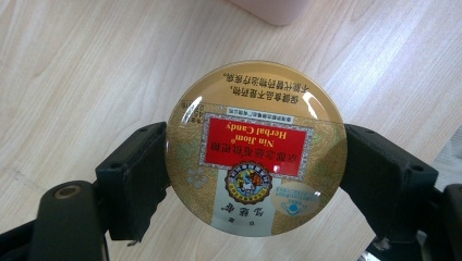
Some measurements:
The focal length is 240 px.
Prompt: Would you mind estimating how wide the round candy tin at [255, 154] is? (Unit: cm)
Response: 6.7 centimeters

